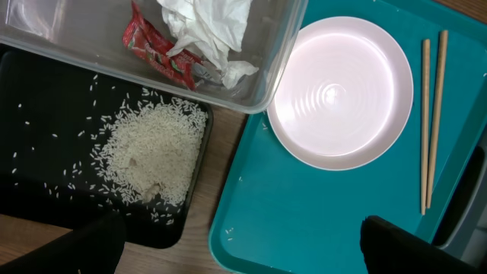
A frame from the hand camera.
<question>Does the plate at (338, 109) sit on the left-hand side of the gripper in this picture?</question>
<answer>No</answer>
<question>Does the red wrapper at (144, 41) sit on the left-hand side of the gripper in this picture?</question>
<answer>Yes</answer>
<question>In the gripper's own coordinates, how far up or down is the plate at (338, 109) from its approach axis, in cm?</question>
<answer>The up/down move of the end effector in its own frame that lines it up with the plate at (338, 109) is 3.7 centimeters down.</answer>
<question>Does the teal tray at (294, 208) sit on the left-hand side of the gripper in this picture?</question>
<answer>No</answer>
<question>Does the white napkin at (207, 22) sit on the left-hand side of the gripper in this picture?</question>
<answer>Yes</answer>
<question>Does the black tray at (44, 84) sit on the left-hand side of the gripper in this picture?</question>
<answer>Yes</answer>
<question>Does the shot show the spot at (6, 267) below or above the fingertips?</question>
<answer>The spot at (6, 267) appears below the fingertips in the shot.</answer>
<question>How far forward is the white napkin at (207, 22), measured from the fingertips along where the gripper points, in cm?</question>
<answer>Close to 21.0 centimeters.</answer>
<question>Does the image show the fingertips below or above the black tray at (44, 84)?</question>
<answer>In the image, the fingertips are below the black tray at (44, 84).</answer>
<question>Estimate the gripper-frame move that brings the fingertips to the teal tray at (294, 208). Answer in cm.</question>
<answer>Go 6.8 centimeters right, 16.4 centimeters down and 19.1 centimeters forward.</answer>
